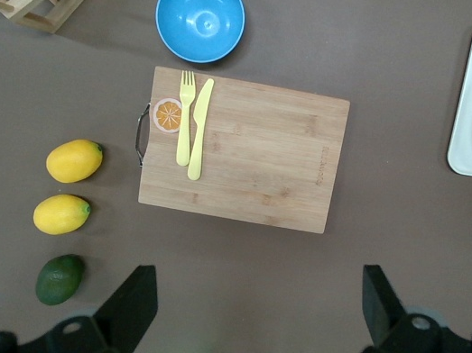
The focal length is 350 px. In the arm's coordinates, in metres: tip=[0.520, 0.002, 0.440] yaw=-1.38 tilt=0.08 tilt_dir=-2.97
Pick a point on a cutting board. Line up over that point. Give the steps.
Cutting board: pixel (273, 143)
Going straight down, the gripper lands at: (277, 135)
Error right in the image ≈ -0.007 m
Error up in the image ≈ -0.014 m
Image right, in the arm's axes = (cos(yaw), sin(yaw)) = (cos(-1.38), sin(-1.38)) = (0.190, -0.982)
Image up, in the arm's axes = (-sin(yaw), cos(yaw)) = (0.982, 0.190)
Move = error right × image right + error up × image up = -0.007 × (0.190, -0.982) + (-0.014) × (0.982, 0.190) = (-0.015, 0.004) m
Goal = tip + move = (0.520, 0.002) + (-0.015, 0.004) = (0.505, 0.006) m
Length of the move = √((-0.015)² + 0.004²) = 0.016 m
Lined up before moving (within 0.02 m)? 0.016 < 0.02, so yes
